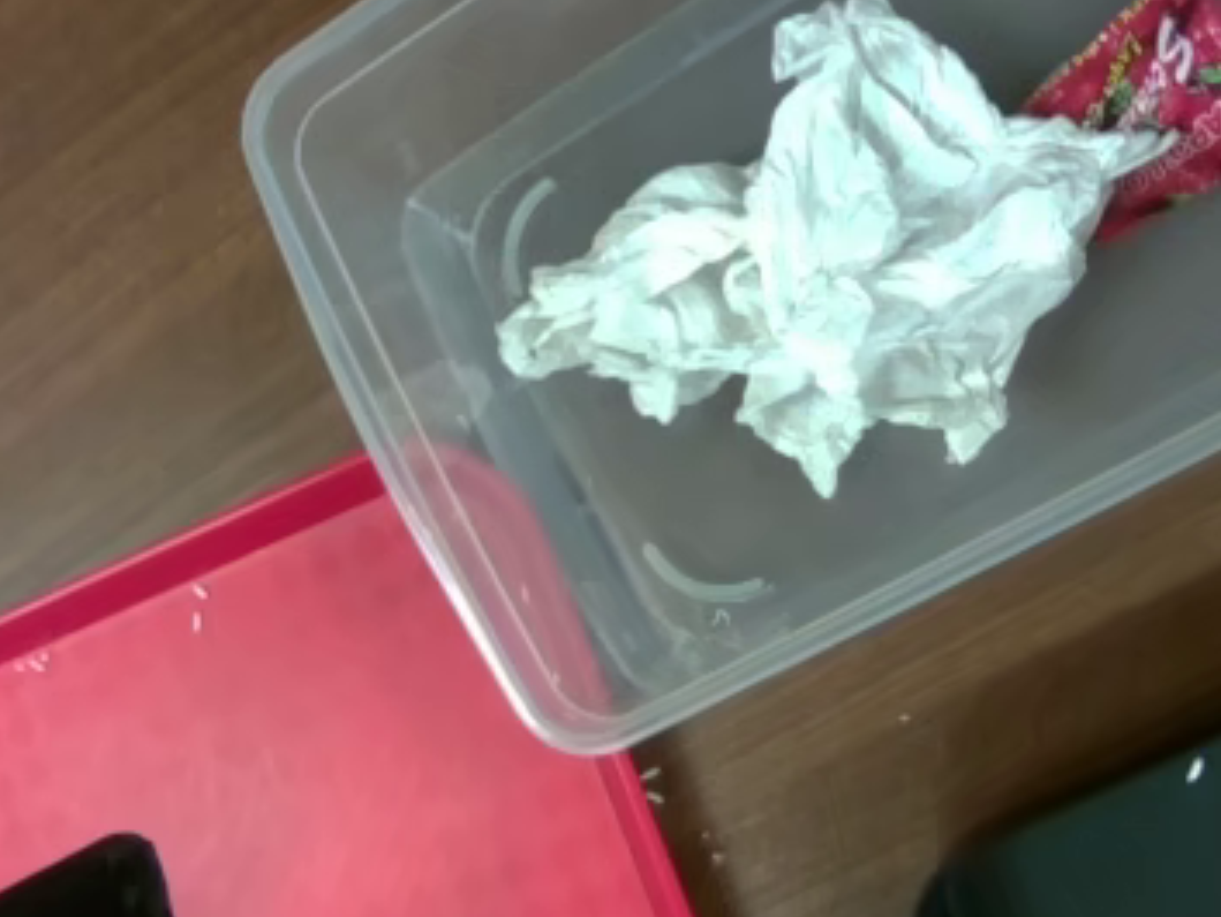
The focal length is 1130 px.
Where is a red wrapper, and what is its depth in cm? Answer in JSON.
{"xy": [1181, 74], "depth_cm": 30.7}
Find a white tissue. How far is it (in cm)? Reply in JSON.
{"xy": [842, 271], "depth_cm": 30.4}
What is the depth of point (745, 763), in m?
0.347
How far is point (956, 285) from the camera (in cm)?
30.2
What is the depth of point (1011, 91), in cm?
33.2
